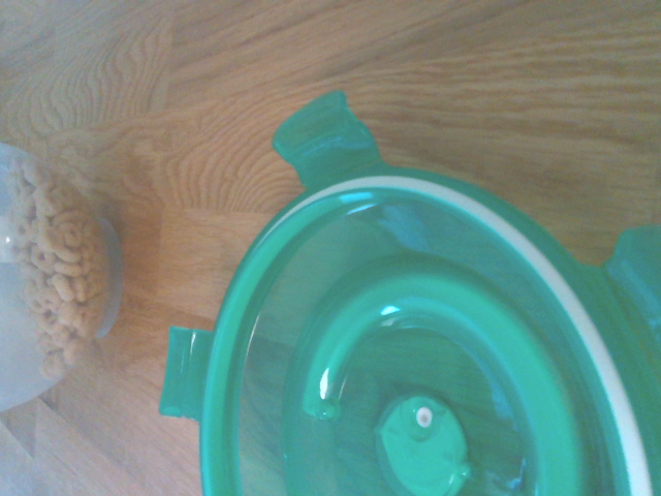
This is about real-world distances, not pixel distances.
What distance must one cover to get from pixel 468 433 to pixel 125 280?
23.7 cm

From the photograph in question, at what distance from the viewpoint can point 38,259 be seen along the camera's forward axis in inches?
11.76

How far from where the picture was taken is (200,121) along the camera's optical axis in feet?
0.953

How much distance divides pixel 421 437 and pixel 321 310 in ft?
0.175

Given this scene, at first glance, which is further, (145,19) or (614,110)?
(145,19)

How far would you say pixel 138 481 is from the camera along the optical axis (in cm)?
32.9

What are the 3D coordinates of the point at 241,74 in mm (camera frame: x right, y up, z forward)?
(-38, 71, 266)

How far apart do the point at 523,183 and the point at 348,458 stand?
0.104 m

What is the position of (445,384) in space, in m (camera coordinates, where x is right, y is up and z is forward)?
(0.032, -0.040, 0.175)

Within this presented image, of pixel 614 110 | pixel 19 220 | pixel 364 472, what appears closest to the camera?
pixel 614 110

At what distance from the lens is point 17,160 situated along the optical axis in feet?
1.021

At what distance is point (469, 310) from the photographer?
0.164 m

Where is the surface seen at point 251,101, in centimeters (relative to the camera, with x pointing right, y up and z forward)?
(-3.3, 5.8, 25.9)

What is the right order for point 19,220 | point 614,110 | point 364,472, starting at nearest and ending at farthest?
point 614,110 → point 364,472 → point 19,220

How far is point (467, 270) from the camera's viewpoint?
16.5 cm

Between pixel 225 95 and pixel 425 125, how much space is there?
11.8 cm

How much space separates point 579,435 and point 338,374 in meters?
0.083

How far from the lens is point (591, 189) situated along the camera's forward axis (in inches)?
5.91

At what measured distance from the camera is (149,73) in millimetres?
334

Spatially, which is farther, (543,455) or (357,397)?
(357,397)

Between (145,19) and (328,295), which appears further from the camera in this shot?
(145,19)

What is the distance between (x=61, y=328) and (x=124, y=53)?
0.522 feet

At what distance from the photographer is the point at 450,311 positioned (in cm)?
16.9
